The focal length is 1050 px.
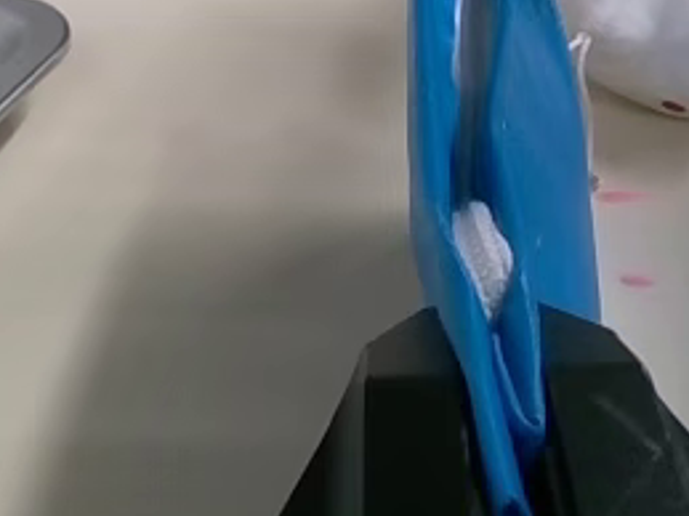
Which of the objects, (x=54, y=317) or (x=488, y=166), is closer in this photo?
(x=488, y=166)

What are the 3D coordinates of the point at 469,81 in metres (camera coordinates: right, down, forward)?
(0.012, -0.017, 0.102)

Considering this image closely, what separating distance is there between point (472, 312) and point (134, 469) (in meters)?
0.117

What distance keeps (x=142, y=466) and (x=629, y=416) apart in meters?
0.124

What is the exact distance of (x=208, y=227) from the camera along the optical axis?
242mm

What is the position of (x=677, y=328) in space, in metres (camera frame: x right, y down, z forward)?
(0.066, 0.014, 0.206)

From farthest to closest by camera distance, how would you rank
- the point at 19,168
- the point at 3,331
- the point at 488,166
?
the point at 19,168 > the point at 3,331 > the point at 488,166

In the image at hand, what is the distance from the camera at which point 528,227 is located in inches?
3.47

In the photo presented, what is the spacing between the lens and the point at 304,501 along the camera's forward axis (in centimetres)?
6.8

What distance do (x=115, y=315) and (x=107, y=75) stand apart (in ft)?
0.397

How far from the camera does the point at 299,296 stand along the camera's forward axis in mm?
218

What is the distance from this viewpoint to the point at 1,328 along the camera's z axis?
21.4cm

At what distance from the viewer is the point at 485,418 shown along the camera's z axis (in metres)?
0.070

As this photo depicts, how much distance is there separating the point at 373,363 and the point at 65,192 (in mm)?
197

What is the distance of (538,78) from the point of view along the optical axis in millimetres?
107

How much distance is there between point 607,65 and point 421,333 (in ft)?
0.662

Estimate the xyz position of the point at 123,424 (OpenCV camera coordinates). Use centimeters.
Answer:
(-3.9, 2.9, 18.8)

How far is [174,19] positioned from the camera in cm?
35.0

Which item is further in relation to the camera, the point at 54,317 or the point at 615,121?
the point at 615,121

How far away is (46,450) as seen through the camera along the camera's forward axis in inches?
7.23

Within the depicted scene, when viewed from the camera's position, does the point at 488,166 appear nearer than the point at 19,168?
Yes

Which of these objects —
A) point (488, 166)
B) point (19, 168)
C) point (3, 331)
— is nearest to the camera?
point (488, 166)
